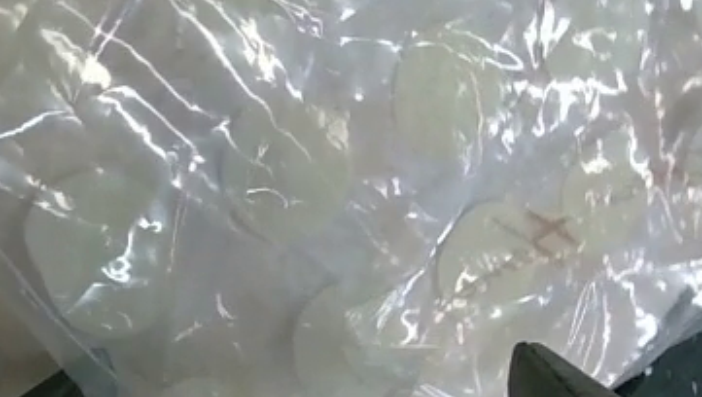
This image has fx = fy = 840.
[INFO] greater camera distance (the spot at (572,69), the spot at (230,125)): the spot at (572,69)
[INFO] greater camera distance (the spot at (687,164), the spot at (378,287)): the spot at (687,164)
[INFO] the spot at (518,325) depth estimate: 8.0 inches
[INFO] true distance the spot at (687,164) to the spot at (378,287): 3.9 inches
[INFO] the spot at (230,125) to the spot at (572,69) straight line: 3.4 inches
